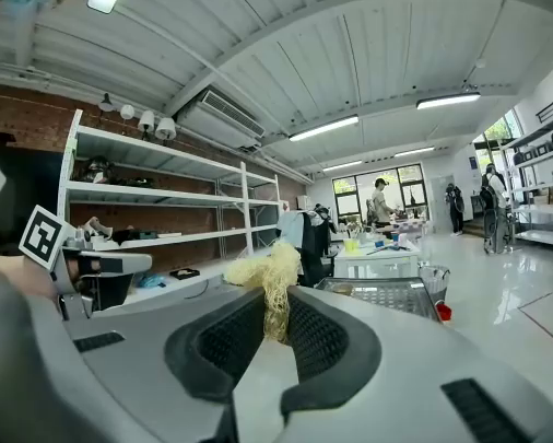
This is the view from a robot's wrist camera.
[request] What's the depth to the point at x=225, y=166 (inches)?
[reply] 80.1 in
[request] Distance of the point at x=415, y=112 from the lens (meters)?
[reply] 2.222 m
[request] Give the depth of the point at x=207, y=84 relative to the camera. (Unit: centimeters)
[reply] 141.1 cm
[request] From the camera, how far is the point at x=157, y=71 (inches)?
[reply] 47.6 in
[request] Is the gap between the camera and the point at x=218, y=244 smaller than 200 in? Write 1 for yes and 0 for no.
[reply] 1
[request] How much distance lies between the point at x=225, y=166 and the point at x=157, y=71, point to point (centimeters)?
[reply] 149.0 cm
